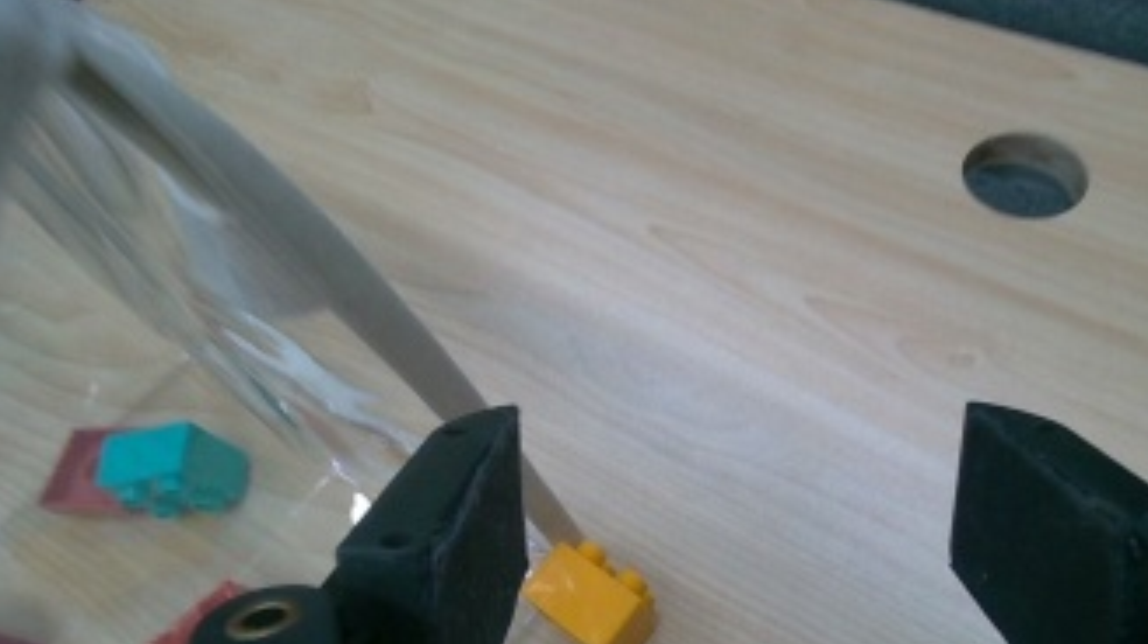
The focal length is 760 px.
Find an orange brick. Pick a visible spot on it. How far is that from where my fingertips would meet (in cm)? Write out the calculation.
Where the fingertips would meet: pixel (734, 447), depth ≈ 11.2 cm
Orange brick: pixel (593, 600), depth ≈ 21.6 cm
Ahead = object depth - fingertip depth = 21.6 - 11.2 = 10.4 cm
Right of the fingertips ≈ -3.2 cm
Down from the fingertips ≈ 5.0 cm
Straight-line distance = sqrt(ahead^2 + right^2 + down^2) = sqrt(10.4^2 + (-3.2)^2 + 5.0^2) = 12.0 cm
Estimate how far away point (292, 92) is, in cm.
39.9
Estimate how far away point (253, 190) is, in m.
0.104
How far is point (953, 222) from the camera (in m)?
0.308
